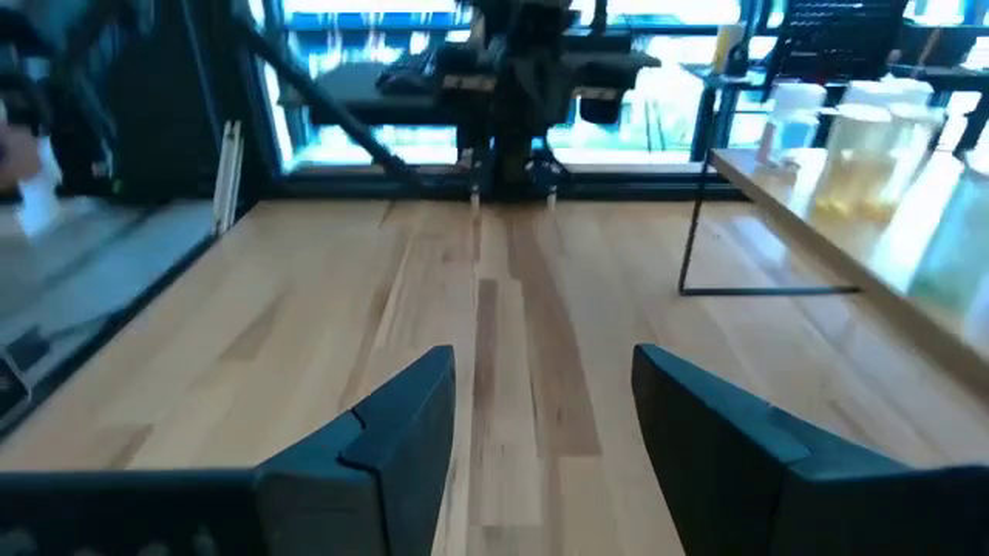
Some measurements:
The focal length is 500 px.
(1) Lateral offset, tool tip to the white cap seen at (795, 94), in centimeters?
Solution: 19.9 centimeters right or so.
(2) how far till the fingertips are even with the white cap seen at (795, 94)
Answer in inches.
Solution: The white cap seen at (795, 94): 11.3 inches.
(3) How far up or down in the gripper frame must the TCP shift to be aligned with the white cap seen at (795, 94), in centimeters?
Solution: Move the gripper 5.4 centimeters up.
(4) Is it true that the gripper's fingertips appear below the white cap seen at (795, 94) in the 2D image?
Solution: Yes.
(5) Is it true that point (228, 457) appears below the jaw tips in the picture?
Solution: Yes.
